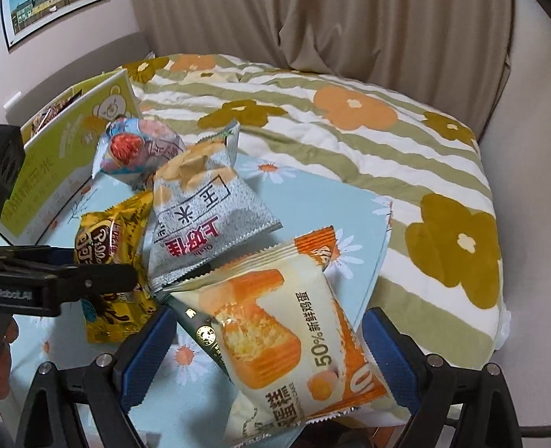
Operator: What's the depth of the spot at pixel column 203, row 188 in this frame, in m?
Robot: Around 0.170 meters
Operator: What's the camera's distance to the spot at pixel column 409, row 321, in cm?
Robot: Around 32.2 centimeters
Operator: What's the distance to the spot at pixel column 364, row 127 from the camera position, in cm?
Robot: Around 64.3 centimeters
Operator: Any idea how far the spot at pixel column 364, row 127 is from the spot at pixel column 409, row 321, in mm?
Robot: Around 553 millimeters
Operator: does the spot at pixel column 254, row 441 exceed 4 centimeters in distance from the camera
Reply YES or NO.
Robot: YES
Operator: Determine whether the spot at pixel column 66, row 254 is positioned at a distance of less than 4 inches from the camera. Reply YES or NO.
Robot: NO
